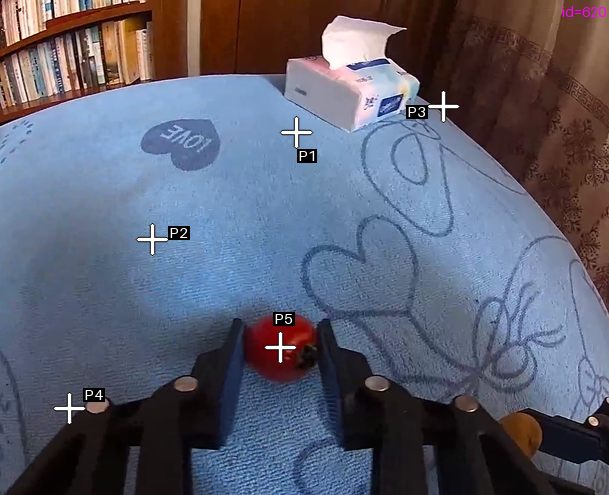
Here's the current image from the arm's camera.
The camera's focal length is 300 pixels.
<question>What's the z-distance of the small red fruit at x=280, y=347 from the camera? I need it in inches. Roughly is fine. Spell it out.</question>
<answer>four inches</answer>
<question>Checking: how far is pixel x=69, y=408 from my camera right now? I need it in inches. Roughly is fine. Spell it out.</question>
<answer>three inches</answer>
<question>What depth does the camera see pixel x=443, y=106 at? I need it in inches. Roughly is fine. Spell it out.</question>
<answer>thirty inches</answer>
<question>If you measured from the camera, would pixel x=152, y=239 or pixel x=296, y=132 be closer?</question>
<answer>pixel x=152, y=239</answer>
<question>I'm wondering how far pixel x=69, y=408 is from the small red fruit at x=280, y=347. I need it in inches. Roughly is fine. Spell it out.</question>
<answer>four inches</answer>
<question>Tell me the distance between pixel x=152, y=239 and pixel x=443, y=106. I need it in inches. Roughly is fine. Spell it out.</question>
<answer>thirty-six inches</answer>
